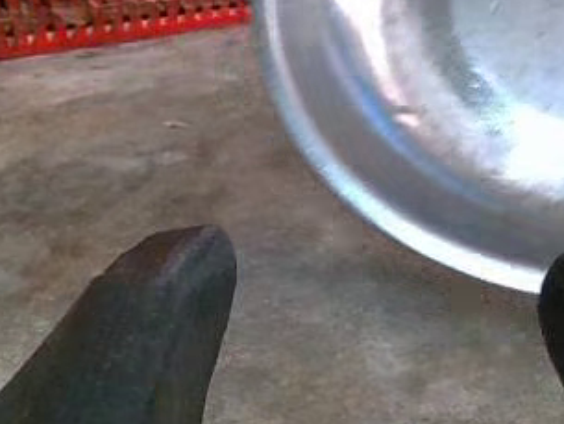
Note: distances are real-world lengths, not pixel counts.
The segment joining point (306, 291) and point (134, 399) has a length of 117 millimetres.
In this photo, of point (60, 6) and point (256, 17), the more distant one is point (60, 6).
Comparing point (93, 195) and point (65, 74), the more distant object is point (65, 74).
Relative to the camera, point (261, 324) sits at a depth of 170 millimetres.
